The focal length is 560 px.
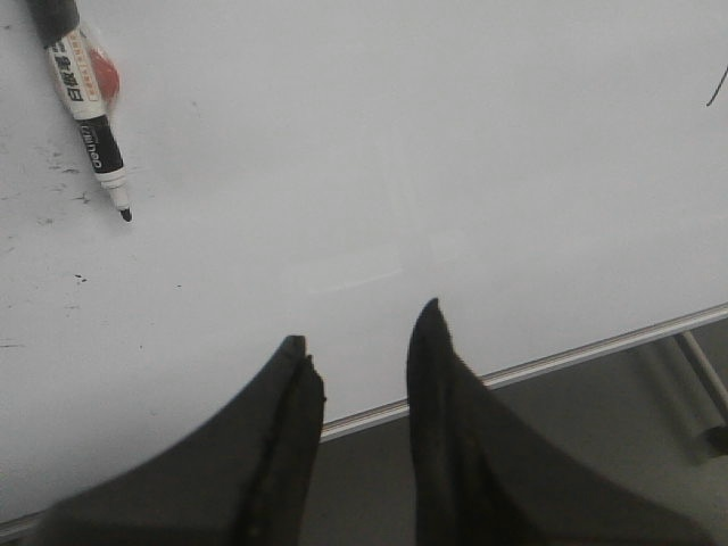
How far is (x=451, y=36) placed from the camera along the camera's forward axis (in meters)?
0.32

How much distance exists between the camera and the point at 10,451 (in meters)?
0.37

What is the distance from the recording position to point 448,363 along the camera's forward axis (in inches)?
4.03

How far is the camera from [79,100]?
262mm

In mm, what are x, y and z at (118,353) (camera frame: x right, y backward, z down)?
(-157, -358, 67)

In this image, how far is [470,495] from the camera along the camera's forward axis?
74mm

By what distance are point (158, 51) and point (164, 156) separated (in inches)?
2.17

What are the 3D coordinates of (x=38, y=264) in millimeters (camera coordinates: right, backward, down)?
(-184, -317, 9)

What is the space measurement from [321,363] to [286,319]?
50mm

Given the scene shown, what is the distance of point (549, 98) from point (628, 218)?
131 mm

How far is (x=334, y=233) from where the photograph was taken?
0.36 meters

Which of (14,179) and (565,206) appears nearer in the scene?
(14,179)

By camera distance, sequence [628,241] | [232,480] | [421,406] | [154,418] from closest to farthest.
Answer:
[232,480] < [421,406] < [154,418] < [628,241]

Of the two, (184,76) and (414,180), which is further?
(414,180)

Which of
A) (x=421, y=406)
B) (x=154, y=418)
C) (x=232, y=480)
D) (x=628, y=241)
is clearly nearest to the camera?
(x=232, y=480)

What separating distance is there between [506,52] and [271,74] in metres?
0.14

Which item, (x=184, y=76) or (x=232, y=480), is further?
(x=184, y=76)

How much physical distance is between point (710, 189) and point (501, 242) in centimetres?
17.8

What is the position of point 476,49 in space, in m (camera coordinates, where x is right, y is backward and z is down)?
(0.066, -0.332, -0.117)

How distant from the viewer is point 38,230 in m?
0.31

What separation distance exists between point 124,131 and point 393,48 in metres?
0.15

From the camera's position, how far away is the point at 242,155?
1.054 feet

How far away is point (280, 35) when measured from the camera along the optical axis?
11.69 inches
